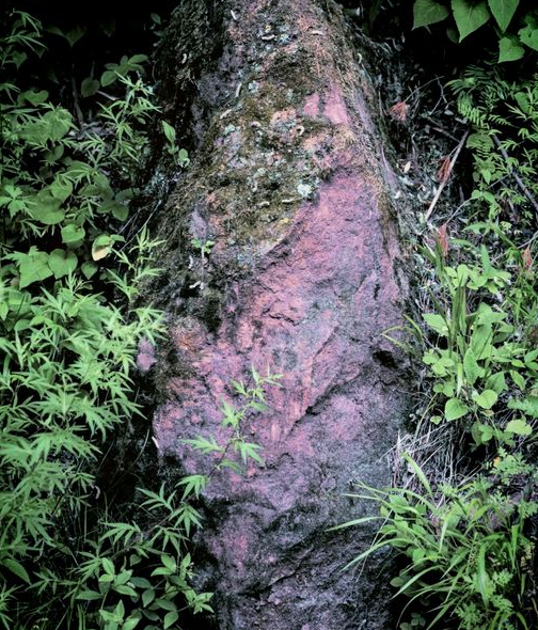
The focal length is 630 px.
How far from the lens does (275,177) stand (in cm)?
261

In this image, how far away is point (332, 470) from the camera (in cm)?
234

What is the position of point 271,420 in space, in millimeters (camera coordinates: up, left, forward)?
(-386, -9, 2327)

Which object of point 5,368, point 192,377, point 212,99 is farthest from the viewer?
point 212,99

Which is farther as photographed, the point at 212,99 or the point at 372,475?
the point at 212,99

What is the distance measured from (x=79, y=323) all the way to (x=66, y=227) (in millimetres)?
612

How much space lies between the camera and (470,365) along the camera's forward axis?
2.49 m

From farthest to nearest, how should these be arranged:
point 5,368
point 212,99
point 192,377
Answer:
1. point 212,99
2. point 192,377
3. point 5,368

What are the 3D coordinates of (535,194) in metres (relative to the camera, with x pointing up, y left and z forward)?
(0.64, -1.43, 3.39)

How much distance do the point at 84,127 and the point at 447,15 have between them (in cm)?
206

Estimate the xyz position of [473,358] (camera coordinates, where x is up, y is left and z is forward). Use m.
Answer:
(-0.17, -0.80, 2.50)

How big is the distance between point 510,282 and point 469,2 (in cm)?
150

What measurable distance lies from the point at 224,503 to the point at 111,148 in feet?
6.50

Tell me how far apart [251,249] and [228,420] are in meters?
0.79

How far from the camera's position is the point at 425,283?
2.88 m

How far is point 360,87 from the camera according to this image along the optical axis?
3.09 meters

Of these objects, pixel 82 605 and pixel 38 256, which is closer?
pixel 82 605

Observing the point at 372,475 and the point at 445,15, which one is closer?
the point at 372,475

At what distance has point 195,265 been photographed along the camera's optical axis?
101 inches

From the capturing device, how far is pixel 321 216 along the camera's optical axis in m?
2.56

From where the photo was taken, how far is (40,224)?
2.93 m

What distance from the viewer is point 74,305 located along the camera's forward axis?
2.15 meters

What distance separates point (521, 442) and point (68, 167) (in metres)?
2.42
